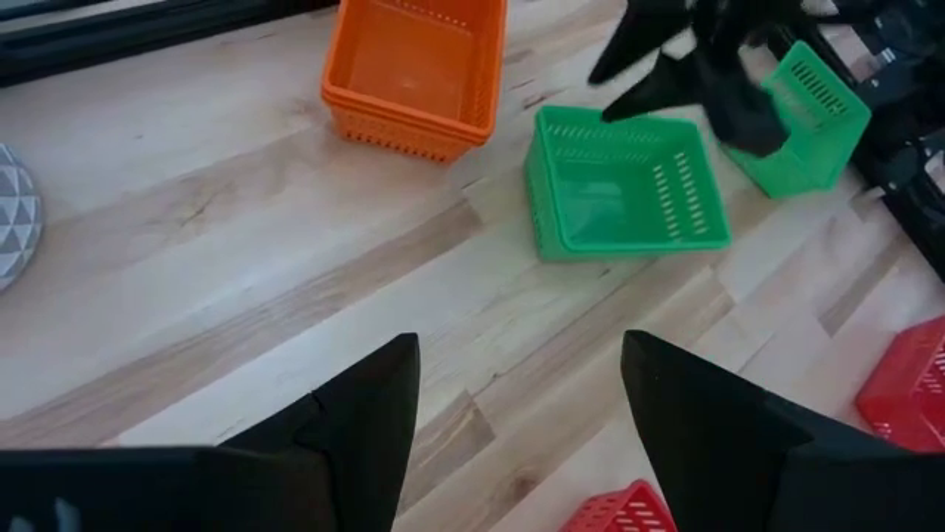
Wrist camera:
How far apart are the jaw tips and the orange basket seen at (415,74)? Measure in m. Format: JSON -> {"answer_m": 0.334}
